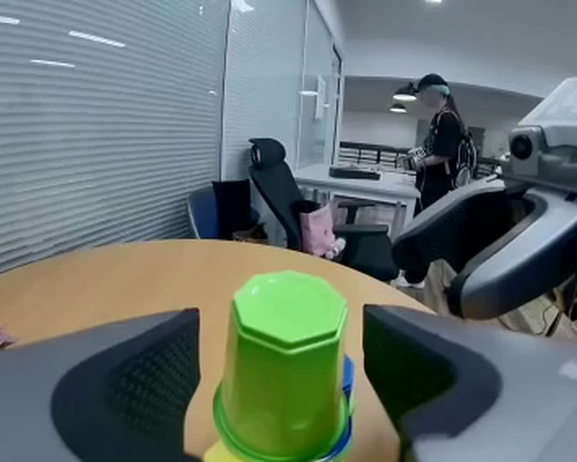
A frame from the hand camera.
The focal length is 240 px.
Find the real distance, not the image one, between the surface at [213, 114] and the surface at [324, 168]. ~157.8 centimetres
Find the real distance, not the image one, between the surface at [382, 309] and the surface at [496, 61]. ~496.8 centimetres
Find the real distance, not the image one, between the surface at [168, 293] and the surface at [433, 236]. ~45.9 centimetres
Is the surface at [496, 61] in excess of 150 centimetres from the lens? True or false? true
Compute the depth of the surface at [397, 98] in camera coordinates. Roughly 382.4 centimetres.
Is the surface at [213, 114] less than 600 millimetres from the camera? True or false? false
